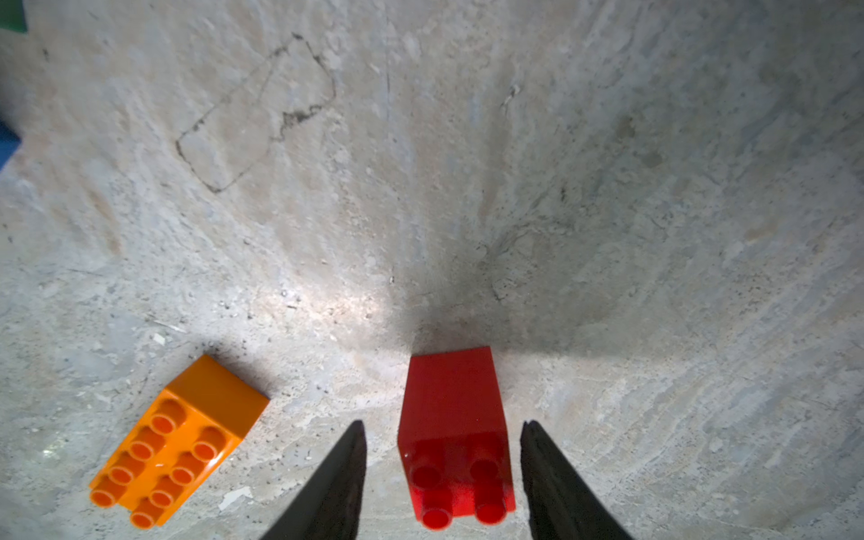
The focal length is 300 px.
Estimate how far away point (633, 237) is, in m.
0.107
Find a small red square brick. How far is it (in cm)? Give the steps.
Pixel: (456, 432)
Edge pixels: (398, 448), (507, 433)
Apparent span = √((507 - 398)² + (448 - 433)²) = 110 px
Real span ≈ 3.0 cm
Distance = focal length × real span / apparent span = 300 × 3.0 / 110 = 8.2 cm
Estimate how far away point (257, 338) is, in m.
0.120
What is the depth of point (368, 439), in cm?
13.6
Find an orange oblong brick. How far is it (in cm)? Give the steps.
Pixel: (180, 442)
Edge pixels: (128, 510), (233, 375)
Apparent span = √((233 - 128)² + (510 - 375)²) = 171 px
Real span ≈ 6.7 cm
Distance = focal length × real span / apparent span = 300 × 6.7 / 171 = 11.8 cm
